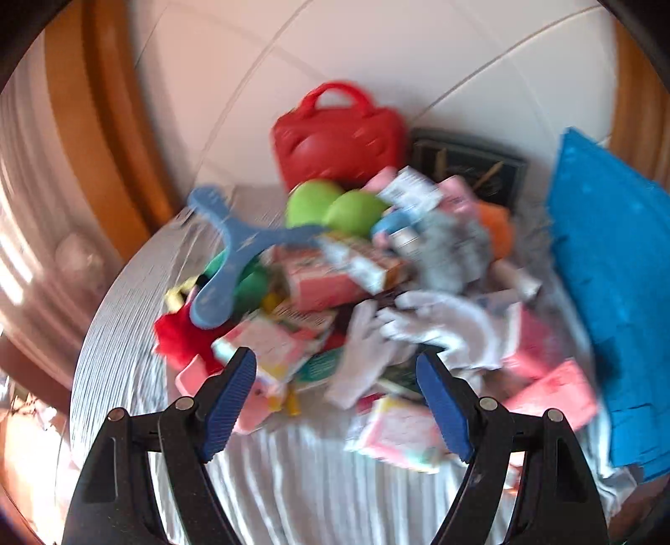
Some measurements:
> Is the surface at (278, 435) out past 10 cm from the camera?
yes
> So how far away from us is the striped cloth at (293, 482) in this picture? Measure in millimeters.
232 mm
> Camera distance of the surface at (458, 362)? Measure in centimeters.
24.6 cm
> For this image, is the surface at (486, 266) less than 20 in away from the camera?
yes
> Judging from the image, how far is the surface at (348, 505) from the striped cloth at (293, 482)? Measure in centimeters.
6.9 cm
